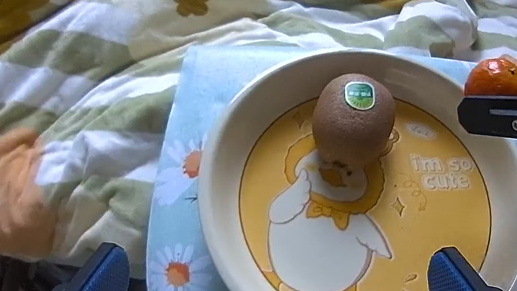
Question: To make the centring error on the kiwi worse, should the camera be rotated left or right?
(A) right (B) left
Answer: B

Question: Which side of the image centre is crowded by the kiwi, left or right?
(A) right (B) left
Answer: A

